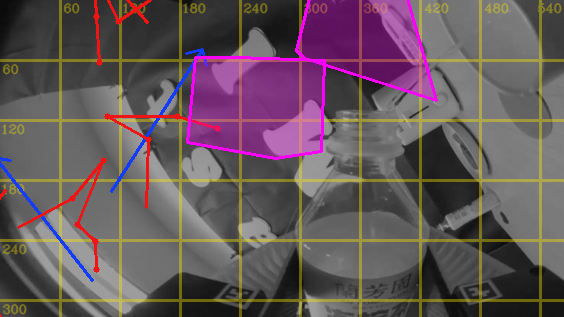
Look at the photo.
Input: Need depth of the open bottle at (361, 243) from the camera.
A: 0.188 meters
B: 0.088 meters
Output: B: 0.088 meters
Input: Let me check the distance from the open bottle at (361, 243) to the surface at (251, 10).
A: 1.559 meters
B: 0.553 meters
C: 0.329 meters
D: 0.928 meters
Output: D: 0.928 meters
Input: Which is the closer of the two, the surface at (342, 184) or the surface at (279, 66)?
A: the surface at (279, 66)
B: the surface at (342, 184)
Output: B: the surface at (342, 184)
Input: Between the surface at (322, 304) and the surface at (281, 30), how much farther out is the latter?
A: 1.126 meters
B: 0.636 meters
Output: B: 0.636 meters
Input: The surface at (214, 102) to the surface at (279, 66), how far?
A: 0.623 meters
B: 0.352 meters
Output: B: 0.352 meters
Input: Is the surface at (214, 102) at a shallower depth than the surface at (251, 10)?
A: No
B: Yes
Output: A: No
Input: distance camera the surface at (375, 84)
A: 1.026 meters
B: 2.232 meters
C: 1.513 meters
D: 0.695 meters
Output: D: 0.695 meters
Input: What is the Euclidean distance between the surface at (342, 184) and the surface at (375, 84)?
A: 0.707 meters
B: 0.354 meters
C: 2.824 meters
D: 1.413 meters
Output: A: 0.707 meters
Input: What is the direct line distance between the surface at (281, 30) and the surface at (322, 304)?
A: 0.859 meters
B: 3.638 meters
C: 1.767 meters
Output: A: 0.859 meters
